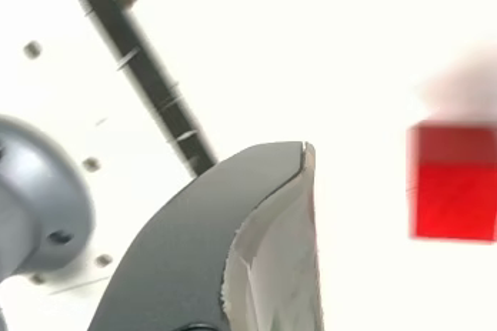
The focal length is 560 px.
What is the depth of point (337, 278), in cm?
32.5
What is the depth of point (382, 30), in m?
0.246
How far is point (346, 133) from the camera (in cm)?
27.5
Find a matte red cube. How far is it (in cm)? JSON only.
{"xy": [459, 160], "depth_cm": 23.4}
